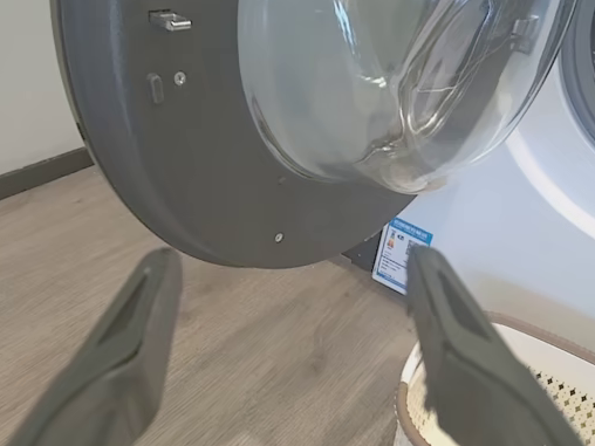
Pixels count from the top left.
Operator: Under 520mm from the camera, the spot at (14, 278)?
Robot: No
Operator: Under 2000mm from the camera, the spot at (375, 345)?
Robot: Yes
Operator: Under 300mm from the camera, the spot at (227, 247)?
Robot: No
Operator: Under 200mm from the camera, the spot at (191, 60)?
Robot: No
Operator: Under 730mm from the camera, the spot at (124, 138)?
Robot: Yes
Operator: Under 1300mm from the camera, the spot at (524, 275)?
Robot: Yes
